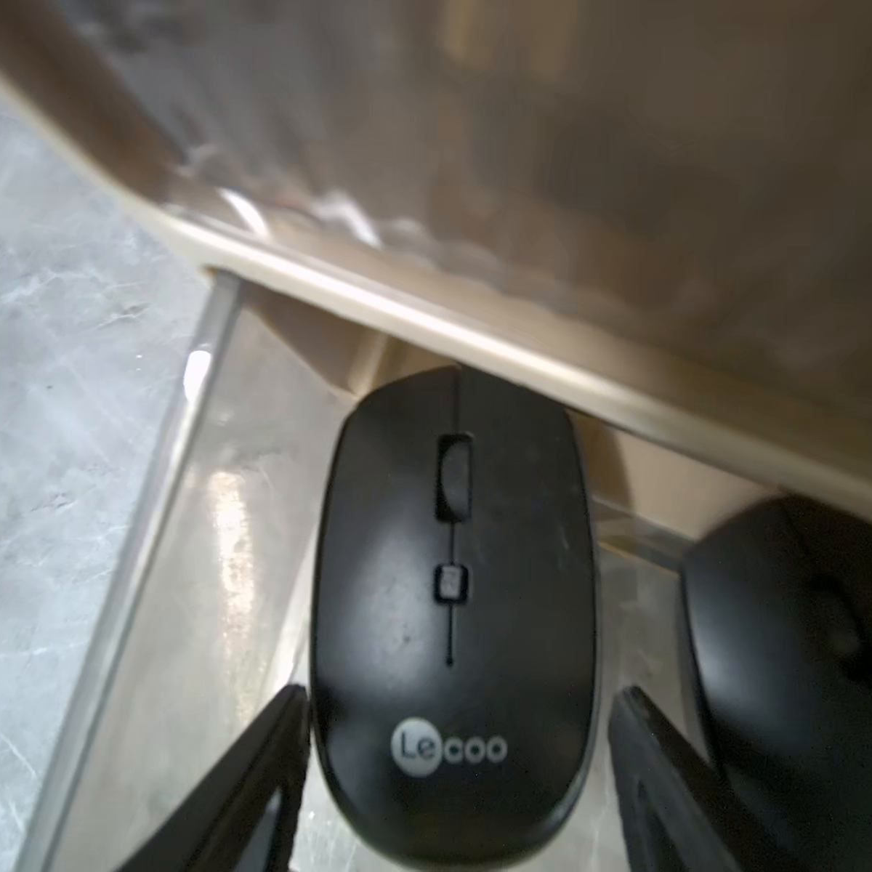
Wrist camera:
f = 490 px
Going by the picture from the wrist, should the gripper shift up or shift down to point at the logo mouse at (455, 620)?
Up.
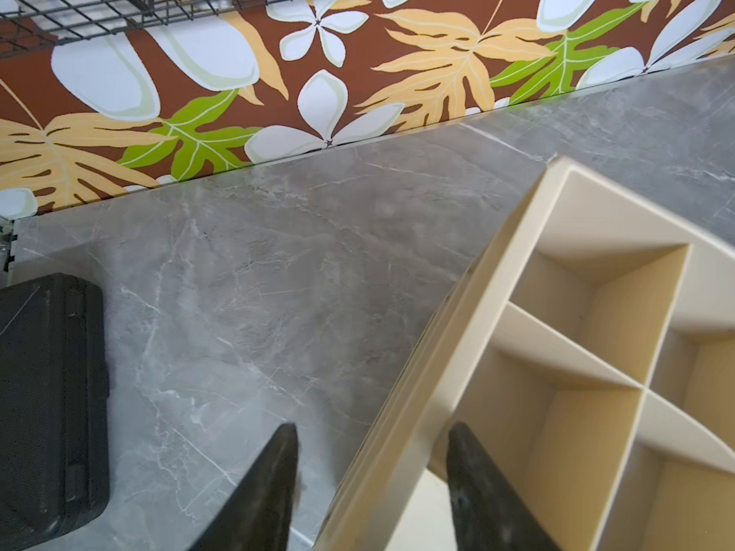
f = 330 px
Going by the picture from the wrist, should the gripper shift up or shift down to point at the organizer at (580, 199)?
Up.
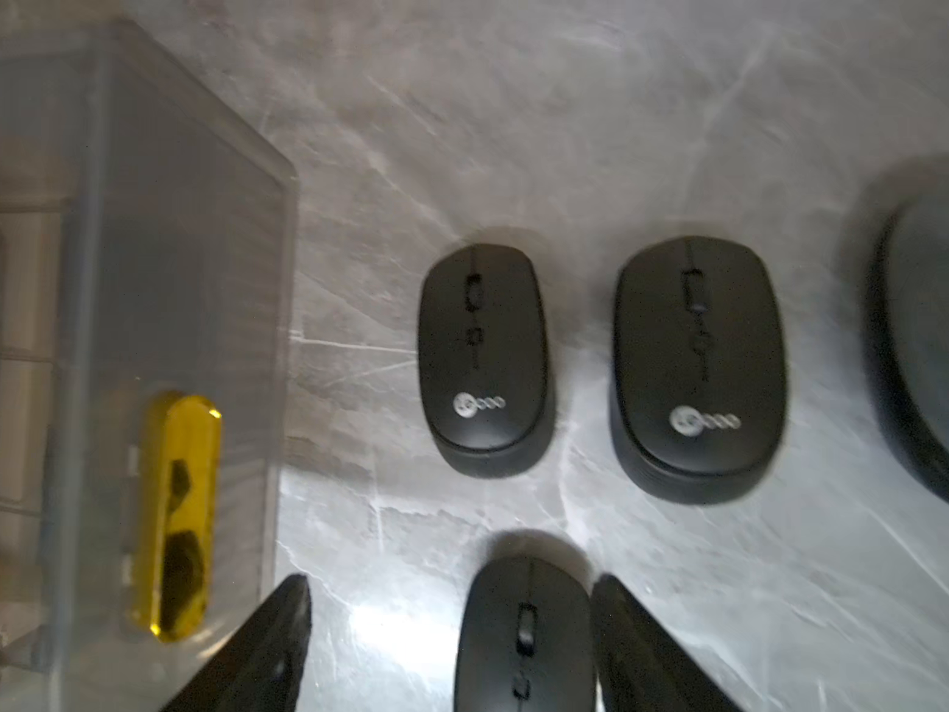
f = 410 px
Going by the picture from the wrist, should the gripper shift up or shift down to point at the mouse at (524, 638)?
Down.
